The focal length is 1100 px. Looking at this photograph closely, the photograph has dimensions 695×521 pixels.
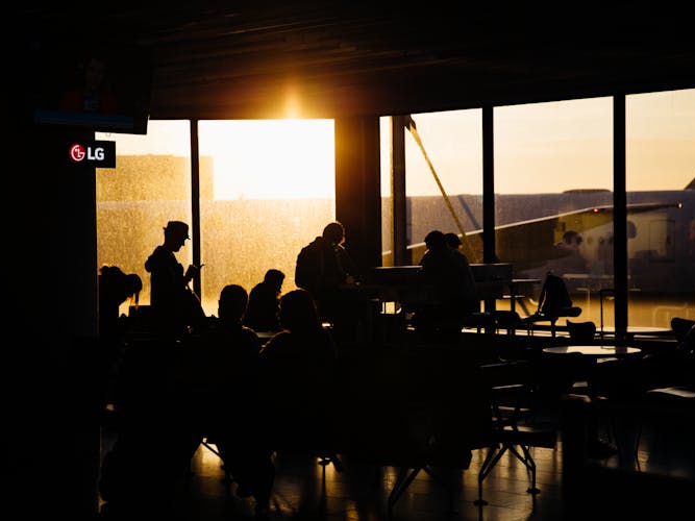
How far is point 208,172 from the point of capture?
588 inches

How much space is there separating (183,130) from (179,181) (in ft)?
2.28

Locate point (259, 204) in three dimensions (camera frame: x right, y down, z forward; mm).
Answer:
(-1192, -759, 14947)

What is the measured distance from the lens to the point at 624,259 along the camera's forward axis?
1280cm

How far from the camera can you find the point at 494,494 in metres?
7.03

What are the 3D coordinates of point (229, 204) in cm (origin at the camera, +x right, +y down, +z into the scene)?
(-160, -76, 1496)

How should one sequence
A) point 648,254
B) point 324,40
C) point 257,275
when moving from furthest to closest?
point 257,275 > point 648,254 > point 324,40

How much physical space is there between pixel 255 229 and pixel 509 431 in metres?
8.67

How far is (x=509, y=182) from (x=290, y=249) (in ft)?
10.6

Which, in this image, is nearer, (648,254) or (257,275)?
(648,254)

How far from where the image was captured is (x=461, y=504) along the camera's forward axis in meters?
6.71

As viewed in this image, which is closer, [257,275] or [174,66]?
[174,66]

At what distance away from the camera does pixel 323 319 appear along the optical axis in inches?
504

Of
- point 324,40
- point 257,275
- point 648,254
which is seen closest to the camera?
point 324,40

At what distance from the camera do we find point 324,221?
49.3 ft

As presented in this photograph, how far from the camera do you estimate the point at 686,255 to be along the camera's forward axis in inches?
502

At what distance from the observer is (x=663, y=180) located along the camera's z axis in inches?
489

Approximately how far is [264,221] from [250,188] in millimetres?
492

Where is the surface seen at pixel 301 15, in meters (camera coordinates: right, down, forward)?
(-0.32, -1.71, 7.65)

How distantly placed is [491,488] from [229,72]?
198 inches

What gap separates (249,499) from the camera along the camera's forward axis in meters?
7.02

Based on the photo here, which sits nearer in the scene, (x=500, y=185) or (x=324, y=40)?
(x=324, y=40)

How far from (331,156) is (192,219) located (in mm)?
2083
